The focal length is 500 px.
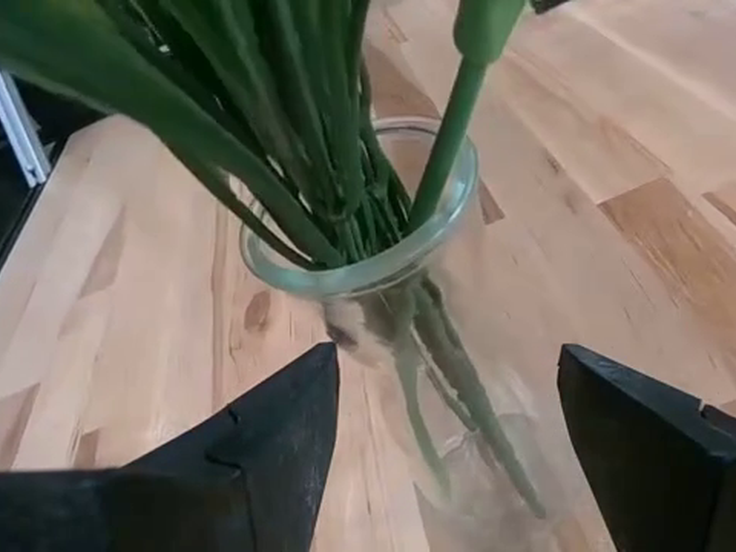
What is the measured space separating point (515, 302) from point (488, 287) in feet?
0.057

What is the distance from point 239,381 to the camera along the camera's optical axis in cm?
27.0

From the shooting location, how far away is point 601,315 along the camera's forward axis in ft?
0.695

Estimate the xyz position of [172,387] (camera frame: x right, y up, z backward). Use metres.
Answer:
(-0.108, -0.062, -0.287)

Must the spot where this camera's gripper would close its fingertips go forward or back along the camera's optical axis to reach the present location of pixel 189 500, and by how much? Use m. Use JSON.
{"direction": "back", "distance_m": 0.060}

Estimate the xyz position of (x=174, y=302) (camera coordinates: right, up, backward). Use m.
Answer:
(-0.126, -0.018, -0.337)

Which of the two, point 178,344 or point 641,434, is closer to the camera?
point 641,434

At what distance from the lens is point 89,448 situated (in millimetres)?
280

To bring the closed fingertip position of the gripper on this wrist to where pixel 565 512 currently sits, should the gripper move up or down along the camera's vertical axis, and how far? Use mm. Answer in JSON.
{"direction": "down", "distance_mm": 65}

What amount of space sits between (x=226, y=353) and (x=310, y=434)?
21.7cm

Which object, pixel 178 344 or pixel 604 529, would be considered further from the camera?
pixel 178 344

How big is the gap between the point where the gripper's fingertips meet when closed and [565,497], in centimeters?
10.2

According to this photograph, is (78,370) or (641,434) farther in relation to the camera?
(78,370)

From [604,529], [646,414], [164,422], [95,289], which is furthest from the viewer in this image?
[95,289]

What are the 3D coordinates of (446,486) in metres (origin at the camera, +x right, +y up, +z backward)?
(0.031, -0.082, -0.191)

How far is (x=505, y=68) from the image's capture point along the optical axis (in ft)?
1.230

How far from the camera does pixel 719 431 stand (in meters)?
0.062

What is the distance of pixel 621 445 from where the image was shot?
0.076m

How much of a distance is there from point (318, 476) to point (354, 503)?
127 mm

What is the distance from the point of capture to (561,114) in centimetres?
31.3

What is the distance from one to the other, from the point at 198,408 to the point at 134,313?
0.112 meters

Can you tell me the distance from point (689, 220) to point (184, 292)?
0.301 metres

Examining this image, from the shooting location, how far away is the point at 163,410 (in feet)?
0.910

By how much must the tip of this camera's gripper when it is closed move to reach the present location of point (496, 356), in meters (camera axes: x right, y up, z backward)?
(0.038, -0.017, -0.111)

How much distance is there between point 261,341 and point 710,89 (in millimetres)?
299

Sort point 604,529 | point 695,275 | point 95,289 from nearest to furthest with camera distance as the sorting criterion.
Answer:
point 604,529
point 695,275
point 95,289

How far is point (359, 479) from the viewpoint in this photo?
0.682 feet
